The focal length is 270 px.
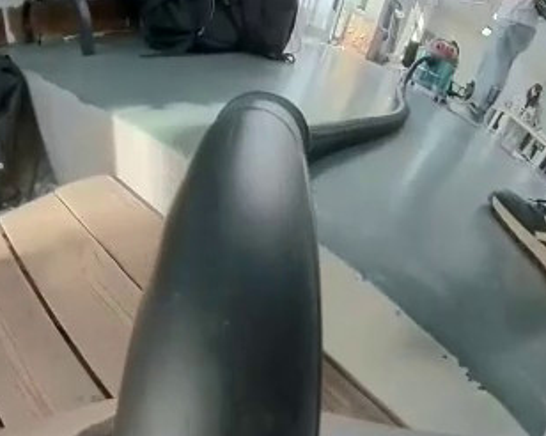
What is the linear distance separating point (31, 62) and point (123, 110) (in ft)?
1.557

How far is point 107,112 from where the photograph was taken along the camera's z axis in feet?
1.012

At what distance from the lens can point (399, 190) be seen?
379 millimetres

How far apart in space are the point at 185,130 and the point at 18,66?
1.863ft

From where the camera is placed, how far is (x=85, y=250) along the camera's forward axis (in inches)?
9.79

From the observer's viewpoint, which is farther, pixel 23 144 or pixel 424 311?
pixel 23 144

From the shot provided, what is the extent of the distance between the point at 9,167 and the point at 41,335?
0.531m

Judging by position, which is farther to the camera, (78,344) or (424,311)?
(424,311)

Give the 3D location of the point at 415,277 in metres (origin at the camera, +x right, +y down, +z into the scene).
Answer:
(0.133, 0.050, 0.245)

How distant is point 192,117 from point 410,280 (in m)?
0.310

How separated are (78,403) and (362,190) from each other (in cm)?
36.5

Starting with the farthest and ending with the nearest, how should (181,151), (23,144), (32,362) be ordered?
1. (23,144)
2. (181,151)
3. (32,362)

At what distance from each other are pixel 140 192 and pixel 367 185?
0.295m

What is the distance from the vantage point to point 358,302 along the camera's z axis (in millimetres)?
220

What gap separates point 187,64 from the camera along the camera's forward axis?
60.6 cm

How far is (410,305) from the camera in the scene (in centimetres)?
21.8

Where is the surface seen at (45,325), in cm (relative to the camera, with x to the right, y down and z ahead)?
(-20.3, 9.4, 17.2)

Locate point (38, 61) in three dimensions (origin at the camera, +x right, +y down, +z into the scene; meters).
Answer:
(-0.541, -0.430, 0.470)

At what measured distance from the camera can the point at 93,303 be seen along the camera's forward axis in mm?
208

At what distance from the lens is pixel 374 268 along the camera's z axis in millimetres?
234

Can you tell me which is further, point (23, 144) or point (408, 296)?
point (23, 144)

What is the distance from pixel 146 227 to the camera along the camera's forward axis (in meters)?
0.303

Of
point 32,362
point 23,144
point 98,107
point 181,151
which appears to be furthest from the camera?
point 23,144
